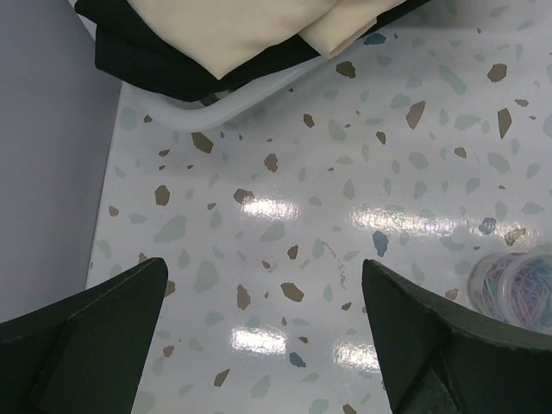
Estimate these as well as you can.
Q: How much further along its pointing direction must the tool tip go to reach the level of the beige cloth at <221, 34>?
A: 3.9 in
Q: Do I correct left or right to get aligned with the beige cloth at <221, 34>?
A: Left
